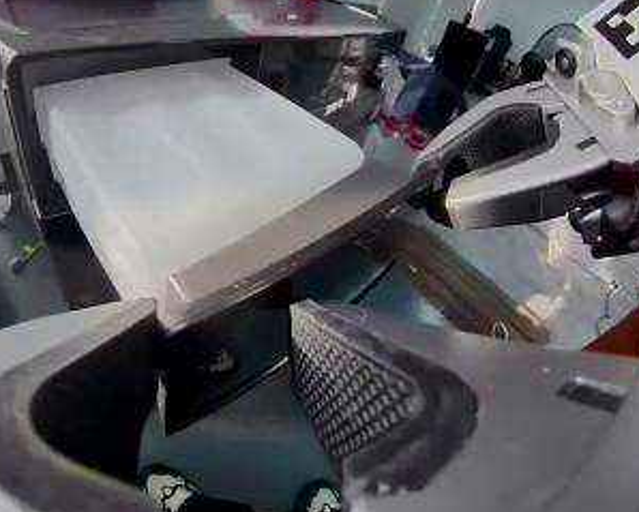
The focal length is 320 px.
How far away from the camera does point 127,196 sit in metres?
0.123

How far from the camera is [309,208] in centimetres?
15.5

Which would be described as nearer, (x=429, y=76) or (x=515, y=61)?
(x=429, y=76)

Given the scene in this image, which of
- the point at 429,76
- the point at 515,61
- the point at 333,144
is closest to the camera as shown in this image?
the point at 333,144

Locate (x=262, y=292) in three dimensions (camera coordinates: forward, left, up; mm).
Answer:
(117, 19, -13)

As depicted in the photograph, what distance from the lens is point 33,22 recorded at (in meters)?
0.127

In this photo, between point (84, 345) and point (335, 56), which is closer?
point (84, 345)

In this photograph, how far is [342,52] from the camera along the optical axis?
1.110 feet

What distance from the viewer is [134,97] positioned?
6.43 inches

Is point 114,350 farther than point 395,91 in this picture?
No

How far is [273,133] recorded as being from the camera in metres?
0.183

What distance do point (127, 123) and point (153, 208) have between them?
0.062 meters

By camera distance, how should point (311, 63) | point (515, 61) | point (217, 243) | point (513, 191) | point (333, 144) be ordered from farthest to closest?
point (515, 61) → point (311, 63) → point (333, 144) → point (513, 191) → point (217, 243)

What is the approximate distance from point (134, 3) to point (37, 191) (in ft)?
0.674

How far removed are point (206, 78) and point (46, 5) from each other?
0.568 feet

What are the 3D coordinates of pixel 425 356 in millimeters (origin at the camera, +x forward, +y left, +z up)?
(87, -27, -26)

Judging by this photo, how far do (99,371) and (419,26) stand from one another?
382.1 centimetres

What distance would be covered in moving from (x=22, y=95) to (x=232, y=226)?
160 millimetres

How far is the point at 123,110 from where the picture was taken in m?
0.149

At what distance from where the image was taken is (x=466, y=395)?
0.075 m

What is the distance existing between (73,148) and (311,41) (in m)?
0.258

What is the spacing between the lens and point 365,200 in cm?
16.6

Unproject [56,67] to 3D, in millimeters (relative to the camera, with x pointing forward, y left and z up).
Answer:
(130, 159, 108)
